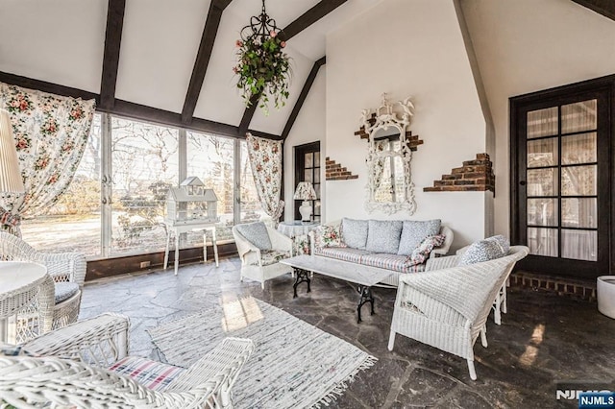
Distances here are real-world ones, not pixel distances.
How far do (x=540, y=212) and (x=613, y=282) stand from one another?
1076 mm

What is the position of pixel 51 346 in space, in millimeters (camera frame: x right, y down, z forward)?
(-1022, 566, 1126)

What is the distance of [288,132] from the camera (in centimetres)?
643

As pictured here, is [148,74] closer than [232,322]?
No

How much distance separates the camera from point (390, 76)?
163 inches

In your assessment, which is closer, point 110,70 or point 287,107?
point 110,70

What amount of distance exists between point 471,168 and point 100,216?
5.17m

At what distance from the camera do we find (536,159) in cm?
367

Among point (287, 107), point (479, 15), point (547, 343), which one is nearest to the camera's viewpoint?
point (547, 343)

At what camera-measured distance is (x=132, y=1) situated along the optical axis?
11.5 ft

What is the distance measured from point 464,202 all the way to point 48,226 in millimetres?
5396

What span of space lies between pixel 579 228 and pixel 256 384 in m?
4.02

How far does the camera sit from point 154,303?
3.13 meters

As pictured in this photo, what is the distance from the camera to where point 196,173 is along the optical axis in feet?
17.2

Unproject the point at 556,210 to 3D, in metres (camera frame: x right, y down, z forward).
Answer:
(3.13, 0.08, 3.54)

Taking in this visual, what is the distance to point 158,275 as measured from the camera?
4297 millimetres

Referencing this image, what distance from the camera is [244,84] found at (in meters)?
3.01

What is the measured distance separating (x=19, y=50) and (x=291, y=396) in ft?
15.7

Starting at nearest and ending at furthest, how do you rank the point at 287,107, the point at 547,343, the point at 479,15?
the point at 547,343
the point at 479,15
the point at 287,107

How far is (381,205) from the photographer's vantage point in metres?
4.19

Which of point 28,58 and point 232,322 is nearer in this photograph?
point 232,322

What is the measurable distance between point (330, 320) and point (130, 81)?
437cm

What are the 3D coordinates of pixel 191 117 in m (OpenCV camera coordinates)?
(-2.06, -1.55, 5.02)
